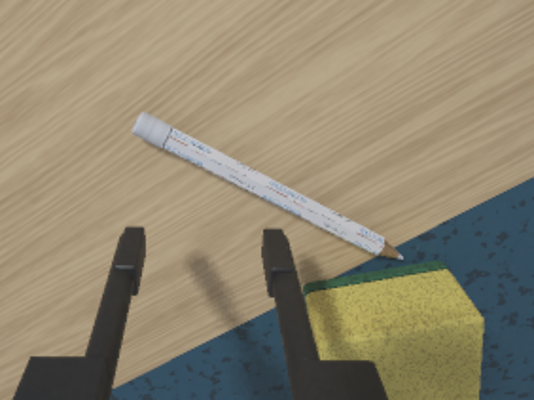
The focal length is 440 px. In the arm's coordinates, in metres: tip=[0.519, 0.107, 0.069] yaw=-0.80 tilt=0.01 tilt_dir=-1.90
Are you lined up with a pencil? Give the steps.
Pencil: pixel (260, 184)
Where the gripper would land: (204, 189)
Error right in the picture ~ 0.025 m
Error up in the picture ~ 0.009 m
Picture right, in the arm's axes = (cos(yaw), sin(yaw)) = (cos(-0.80), sin(-0.80)) = (0.697, -0.717)
Picture up, in the arm's axes = (-sin(yaw), cos(yaw)) = (0.717, 0.697)
Move = error right * picture right + error up * picture up = 0.025 * (0.697, -0.717) + 0.009 * (0.717, 0.697) = (0.024, -0.012) m
Goal = tip + move = (0.519, 0.107) + (0.024, -0.012) = (0.543, 0.095) m
Length of the move = sqrt(0.024**2 + (-0.012)**2) = 0.027 m
Lined up (within 0.02 m)? 0.027 >= 0.02, so no
